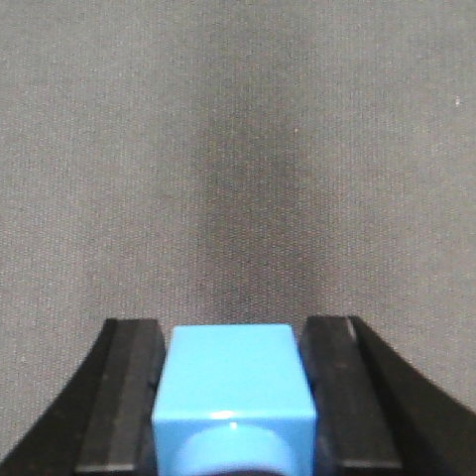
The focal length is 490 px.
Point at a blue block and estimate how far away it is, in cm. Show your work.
Location: (233, 387)
Edges: (155, 400), (313, 400)
Span in the image = 313 − 155 = 158 px
Real span ≈ 2.7 cm
Depth = focal length × real span ÷ span in the image = 490 × 2.7 ÷ 158 = 8.4 cm
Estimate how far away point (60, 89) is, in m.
0.28
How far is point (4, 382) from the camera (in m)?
0.25
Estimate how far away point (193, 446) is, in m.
0.08
